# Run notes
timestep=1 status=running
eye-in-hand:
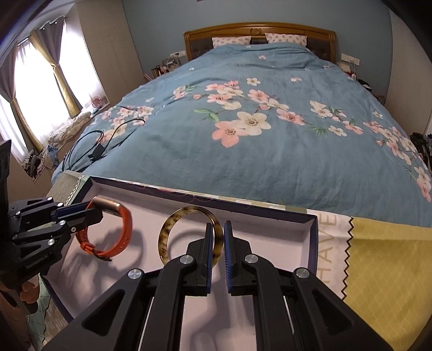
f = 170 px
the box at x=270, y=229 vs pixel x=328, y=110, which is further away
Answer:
Pixel x=328, y=110 is further.
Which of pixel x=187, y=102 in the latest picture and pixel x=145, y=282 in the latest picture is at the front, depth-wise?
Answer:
Pixel x=145, y=282 in the latest picture, I think.
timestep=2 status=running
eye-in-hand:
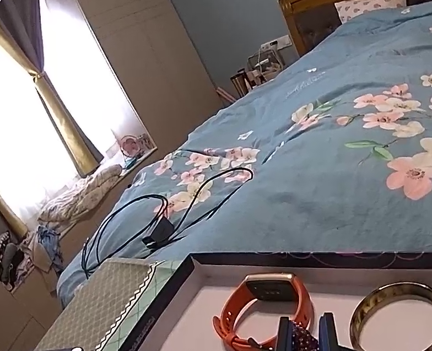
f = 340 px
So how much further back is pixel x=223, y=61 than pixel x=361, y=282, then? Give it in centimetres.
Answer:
It's 262.8 cm farther away.
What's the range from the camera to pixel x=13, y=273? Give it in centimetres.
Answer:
178.8 cm.
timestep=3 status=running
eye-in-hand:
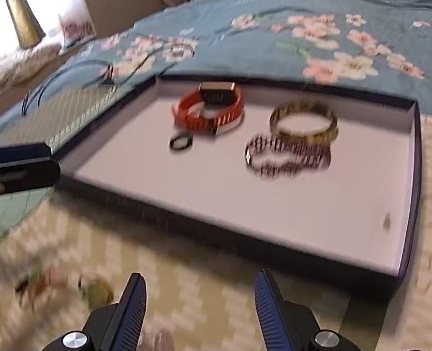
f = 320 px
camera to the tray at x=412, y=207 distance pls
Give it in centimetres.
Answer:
That's 16.4 cm.
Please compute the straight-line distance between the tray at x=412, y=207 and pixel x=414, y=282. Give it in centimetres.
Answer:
That's roughly 4.4 cm.
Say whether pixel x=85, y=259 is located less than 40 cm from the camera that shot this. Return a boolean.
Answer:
True
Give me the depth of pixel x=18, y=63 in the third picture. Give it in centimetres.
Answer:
Somewhere near 182.4 cm.
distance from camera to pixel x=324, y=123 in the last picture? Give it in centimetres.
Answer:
28.1 cm, roughly.
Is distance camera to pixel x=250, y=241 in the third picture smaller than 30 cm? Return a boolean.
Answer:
True
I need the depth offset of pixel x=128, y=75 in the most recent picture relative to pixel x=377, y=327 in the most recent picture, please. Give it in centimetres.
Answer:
by 64.9 cm
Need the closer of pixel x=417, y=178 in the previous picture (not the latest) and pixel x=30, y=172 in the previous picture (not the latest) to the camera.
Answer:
It looks like pixel x=417, y=178 in the previous picture (not the latest) is nearer.
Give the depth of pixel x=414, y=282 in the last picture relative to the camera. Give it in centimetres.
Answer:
Approximately 15.1 cm.
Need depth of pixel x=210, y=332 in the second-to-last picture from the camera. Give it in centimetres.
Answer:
Depth: 24.8 cm.
